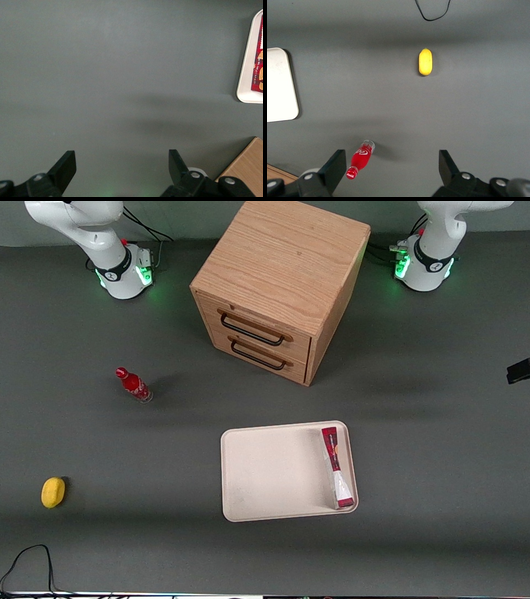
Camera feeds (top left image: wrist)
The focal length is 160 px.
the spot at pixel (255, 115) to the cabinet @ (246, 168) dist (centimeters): 17
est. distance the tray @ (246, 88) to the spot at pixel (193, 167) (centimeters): 32
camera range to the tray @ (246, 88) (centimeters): 49
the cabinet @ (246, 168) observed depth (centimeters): 51
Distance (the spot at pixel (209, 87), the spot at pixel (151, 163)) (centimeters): 33
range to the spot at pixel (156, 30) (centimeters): 46
